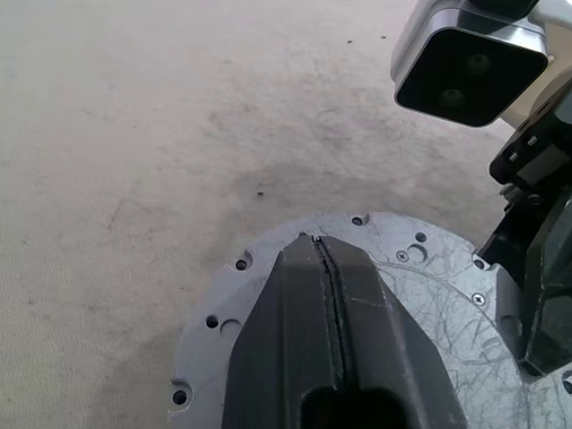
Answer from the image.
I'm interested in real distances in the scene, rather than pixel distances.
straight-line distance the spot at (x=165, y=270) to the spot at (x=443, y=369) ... 9.1 cm
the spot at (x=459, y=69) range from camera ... 12.5 cm
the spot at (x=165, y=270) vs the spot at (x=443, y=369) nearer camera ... The spot at (x=443, y=369)
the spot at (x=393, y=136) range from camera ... 23.2 cm
